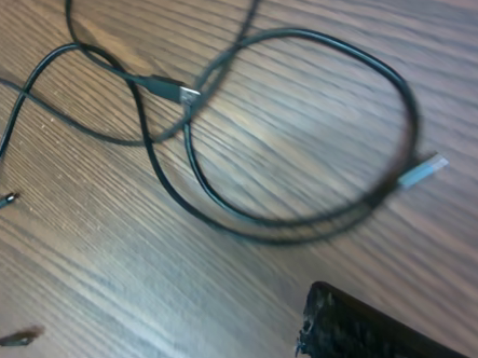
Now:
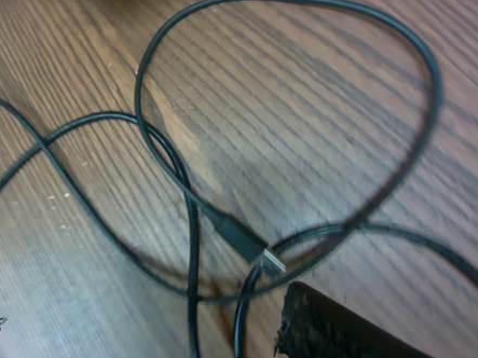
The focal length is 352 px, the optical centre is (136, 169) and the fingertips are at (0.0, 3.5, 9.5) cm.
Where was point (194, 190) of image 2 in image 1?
[128, 73]
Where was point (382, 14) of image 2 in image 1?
out of view
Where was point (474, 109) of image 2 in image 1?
out of view
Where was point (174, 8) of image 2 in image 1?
out of view
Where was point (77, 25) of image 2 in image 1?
[16, 1]
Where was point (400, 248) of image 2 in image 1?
[275, 46]
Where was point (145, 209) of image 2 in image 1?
[104, 103]
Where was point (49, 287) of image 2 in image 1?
[62, 188]
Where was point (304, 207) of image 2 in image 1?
[204, 49]
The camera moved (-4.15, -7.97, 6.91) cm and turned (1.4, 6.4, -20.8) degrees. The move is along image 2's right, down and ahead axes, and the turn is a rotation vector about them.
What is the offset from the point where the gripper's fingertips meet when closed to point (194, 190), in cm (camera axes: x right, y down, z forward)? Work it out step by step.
Same point in image 1: (128, 73)
Lens distortion: small
Corrected for the turn = (128, 73) rotated by (-1.4, -6.4, 20.8) degrees = (123, 78)
Disparity in y = 78 − 190 = -112 px
Pixels from centre = 78 − 169 = -91 px
Depth = (focal length × move down − pixels from centre × move ahead) ÷ disparity = (352 × (-7.97) − (-91) × 6.91) ÷ (-112) = (-2805.44 − (-628.81)) ÷ (-112) = -2176.63 ÷ (-112) = 19.4 cm
Right of the camera = (x − centre x) × depth ÷ focal length = (194 − 136) × 19.4 ÷ 352 = 3.2 cm
Down from the camera = (y − centre y) × depth ÷ focal length = (190 − 169) × 19.4 ÷ 352 = 1.2 cm
From the fingertips = (right, down, depth) − fingertips = (3.2, 1.2, 19.4) − (0.0, 3.5, 9.5) = (3.2, -2.3, 9.9) cm
Would closing now pinch that exact spot? no
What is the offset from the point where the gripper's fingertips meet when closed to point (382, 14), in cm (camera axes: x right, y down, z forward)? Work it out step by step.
Same point in image 1: out of view, so can't triangulate
Depth ≈ 18.1 cm
Right of the camera ≈ 12.9 cm
Down from the camera ≈ -8.1 cm
From the fingertips = (right, down, depth) − fingertips = (12.9, -8.1, 18.1) − (0.0, 3.5, 9.5) = (12.9, -11.6, 8.6) cm
Would closing now pinch that exact spot? no
